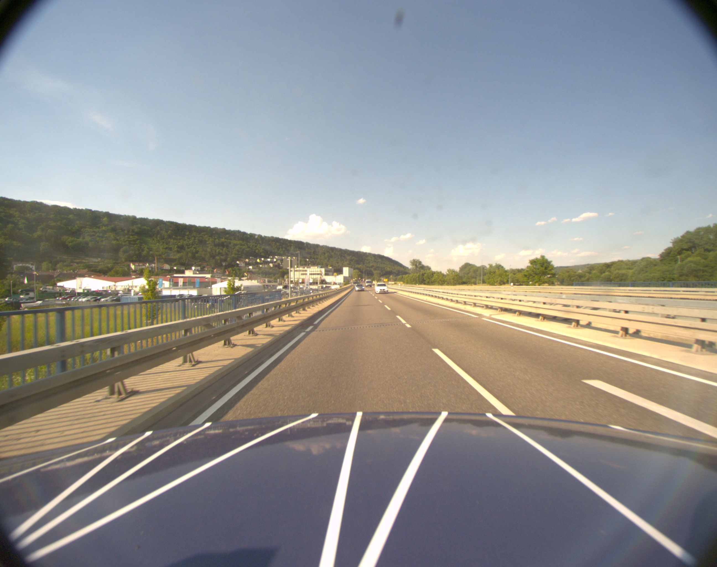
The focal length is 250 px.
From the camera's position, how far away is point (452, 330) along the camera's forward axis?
9460mm

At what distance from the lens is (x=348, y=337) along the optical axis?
308 inches

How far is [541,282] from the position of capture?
46.9m

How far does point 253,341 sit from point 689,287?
73.8ft

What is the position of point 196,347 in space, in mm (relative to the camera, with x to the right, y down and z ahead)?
(-2862, 1079, 4416)

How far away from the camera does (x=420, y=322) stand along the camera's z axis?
11808mm

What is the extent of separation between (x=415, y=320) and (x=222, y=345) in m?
9.15

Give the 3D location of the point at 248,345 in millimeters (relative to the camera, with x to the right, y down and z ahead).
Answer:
(-2992, 1586, 6749)

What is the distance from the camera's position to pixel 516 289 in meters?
27.9

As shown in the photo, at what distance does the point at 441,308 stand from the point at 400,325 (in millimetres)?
7756

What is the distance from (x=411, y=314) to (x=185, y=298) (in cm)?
6594

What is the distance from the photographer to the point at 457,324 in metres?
10.8

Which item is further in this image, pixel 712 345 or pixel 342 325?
pixel 342 325

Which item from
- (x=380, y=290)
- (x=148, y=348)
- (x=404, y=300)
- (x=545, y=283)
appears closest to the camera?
(x=148, y=348)

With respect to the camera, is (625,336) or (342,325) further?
(342,325)

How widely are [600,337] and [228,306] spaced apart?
11313 millimetres

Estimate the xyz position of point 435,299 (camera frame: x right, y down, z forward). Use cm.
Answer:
(653, 110, 2182)

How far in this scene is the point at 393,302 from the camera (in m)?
25.6

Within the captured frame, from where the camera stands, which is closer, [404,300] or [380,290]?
[404,300]

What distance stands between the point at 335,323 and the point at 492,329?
6182 millimetres

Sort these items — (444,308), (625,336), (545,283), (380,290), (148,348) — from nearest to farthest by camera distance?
(148,348), (625,336), (444,308), (380,290), (545,283)

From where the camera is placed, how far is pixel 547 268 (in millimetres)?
45796

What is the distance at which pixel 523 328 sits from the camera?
29.7 ft
